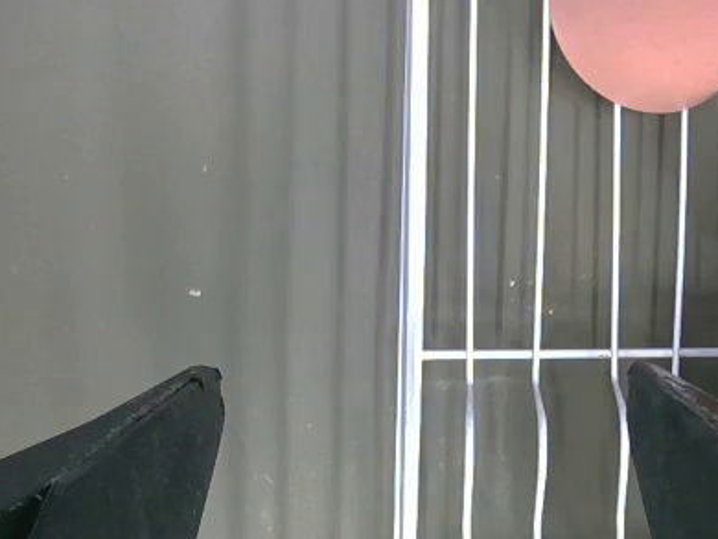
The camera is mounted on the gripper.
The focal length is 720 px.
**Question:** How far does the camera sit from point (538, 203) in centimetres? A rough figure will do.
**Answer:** 30 cm

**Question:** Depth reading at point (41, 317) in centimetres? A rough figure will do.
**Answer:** 29 cm

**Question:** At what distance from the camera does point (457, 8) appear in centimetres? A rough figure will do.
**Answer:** 30 cm

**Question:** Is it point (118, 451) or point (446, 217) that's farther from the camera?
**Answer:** Point (446, 217)

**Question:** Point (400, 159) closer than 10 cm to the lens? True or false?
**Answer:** False

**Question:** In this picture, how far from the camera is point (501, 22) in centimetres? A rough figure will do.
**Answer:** 30 cm

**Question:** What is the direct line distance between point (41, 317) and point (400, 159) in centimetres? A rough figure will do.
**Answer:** 15 cm

